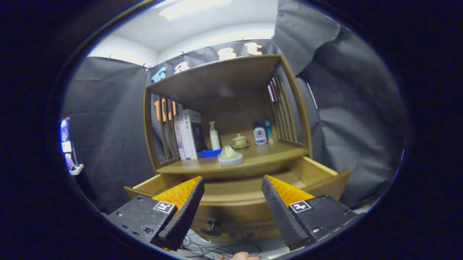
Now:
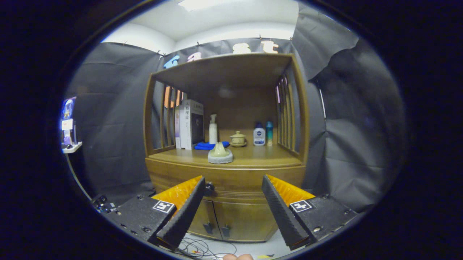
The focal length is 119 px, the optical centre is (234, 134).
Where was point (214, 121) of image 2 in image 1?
[214, 127]
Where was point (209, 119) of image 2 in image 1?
[208, 127]
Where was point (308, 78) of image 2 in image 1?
[295, 74]
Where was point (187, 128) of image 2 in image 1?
[189, 138]
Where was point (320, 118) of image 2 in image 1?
[313, 109]
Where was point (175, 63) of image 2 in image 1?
[163, 74]
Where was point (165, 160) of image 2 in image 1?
[176, 171]
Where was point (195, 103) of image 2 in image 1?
[193, 112]
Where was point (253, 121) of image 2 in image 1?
[251, 122]
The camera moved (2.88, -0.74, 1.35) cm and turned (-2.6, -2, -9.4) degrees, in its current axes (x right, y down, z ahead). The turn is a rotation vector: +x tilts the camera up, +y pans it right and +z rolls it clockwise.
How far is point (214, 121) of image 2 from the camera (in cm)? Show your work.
Match in image 1: (214, 127)
Lens distortion: small
Without the rotation = (214, 127) rotated by (2.6, 2, 9.4) degrees = (220, 119)
Parallax in x = 220 − 214 = 6 px, too small to triangulate
Depth by eye ≈ 63.9 cm
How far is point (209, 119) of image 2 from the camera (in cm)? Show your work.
Match in image 1: (208, 127)
Lens distortion: small
Without the rotation = (208, 127) rotated by (2.6, 2, 9.4) degrees = (214, 118)
Parallax in x = 214 − 209 = 5 px, too small to triangulate
Depth by eye ≈ 67.1 cm
